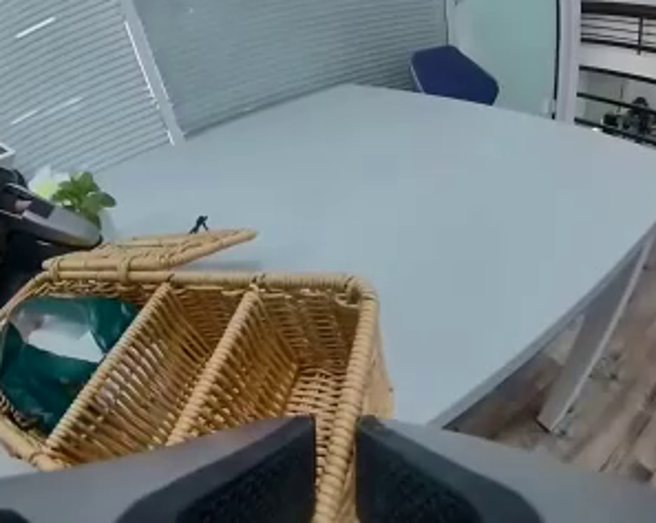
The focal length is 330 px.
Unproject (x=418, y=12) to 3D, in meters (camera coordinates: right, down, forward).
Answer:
(0.332, -0.928, 1.044)

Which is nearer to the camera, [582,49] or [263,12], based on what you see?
[263,12]

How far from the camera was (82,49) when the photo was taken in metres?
0.68

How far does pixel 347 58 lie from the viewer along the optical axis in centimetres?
103.0

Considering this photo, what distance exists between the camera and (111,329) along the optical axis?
19.6cm

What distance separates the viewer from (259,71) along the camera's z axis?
0.94 meters

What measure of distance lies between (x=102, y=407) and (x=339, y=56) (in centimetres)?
116.5

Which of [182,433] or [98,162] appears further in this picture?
[98,162]

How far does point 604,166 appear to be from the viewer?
348 millimetres

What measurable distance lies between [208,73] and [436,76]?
0.72 m

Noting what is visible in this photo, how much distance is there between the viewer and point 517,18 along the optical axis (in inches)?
51.26

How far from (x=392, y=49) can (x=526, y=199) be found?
1.03 m

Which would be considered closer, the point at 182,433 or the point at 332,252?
the point at 182,433

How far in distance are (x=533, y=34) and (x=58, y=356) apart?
2.16m

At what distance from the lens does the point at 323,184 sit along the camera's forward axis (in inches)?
17.80

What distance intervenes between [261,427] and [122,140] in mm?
1023

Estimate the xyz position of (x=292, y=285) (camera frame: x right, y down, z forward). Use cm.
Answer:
(-1.8, 1.2, 16.7)

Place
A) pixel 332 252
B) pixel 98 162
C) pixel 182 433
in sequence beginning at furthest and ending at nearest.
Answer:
pixel 98 162, pixel 332 252, pixel 182 433

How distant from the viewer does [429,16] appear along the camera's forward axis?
1.07 meters

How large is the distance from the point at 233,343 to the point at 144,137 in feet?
3.14

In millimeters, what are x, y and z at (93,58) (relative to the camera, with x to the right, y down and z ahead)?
(-629, -540, 709)

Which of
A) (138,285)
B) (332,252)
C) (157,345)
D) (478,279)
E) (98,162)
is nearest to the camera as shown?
(157,345)

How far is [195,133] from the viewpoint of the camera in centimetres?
93.8
